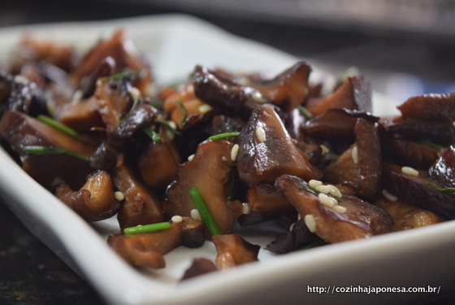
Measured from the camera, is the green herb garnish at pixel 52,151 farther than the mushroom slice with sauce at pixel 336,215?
Yes.

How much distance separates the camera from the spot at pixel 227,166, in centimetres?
16.3 cm.

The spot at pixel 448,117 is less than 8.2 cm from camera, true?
No.

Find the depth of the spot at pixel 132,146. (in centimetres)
17.6 cm.

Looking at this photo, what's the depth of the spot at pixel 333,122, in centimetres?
17.1 cm.

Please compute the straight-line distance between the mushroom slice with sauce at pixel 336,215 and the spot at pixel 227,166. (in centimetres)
2.9 cm.

